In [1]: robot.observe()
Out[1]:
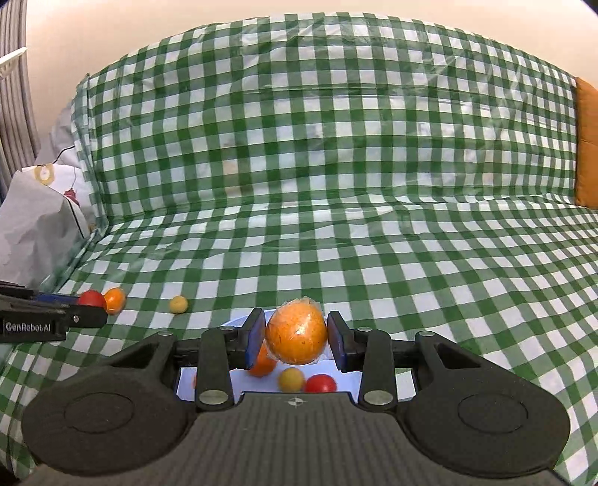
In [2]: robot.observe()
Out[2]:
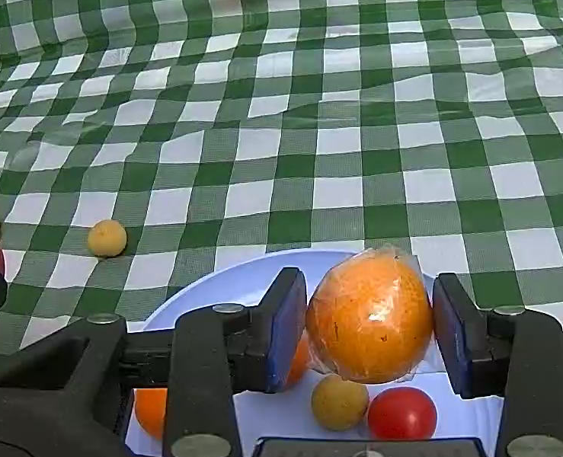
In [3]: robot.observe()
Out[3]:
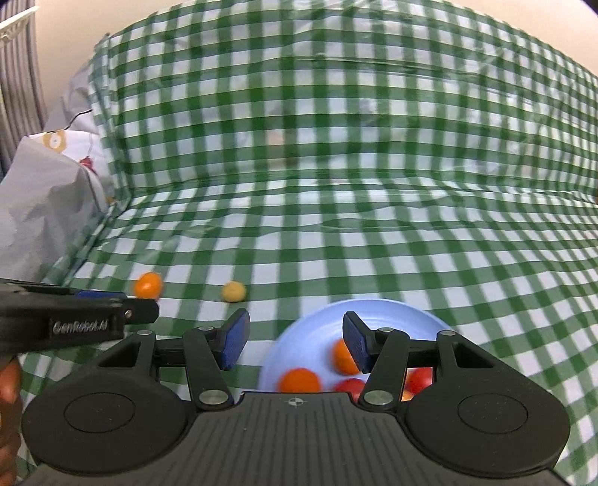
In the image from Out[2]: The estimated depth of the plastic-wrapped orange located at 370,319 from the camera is 12.4 cm.
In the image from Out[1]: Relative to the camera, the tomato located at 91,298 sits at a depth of 18.7 cm.
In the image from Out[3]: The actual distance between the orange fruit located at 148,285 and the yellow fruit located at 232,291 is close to 11.0 cm.
